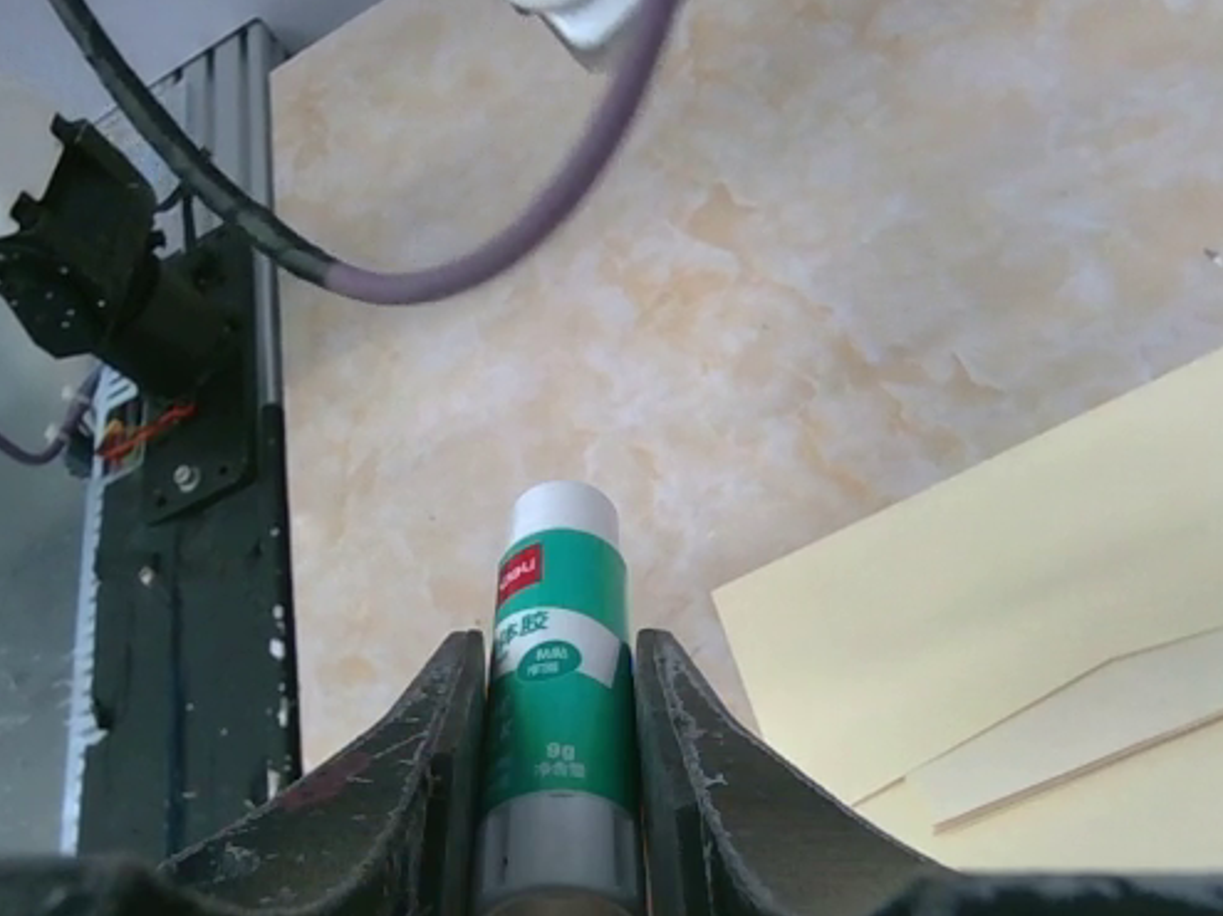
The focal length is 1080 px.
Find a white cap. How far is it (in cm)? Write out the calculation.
Pixel: (560, 506)
Edge pixels: (513, 510), (617, 517)
Size in pixels = sqrt((617 - 513)**2 + (517 - 510)**2) = 104 px
Actual size ~ 1.6 cm
Depth = focal length * actual size / size in pixels = 1080 * 1.6 / 104 = 16.6 cm
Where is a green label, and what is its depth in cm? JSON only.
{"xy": [560, 746], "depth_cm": 12.2}
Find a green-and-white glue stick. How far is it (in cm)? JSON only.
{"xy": [560, 860], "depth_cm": 10.9}
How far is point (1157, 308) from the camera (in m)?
0.372
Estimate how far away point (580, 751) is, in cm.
12.2
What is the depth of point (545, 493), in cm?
16.3
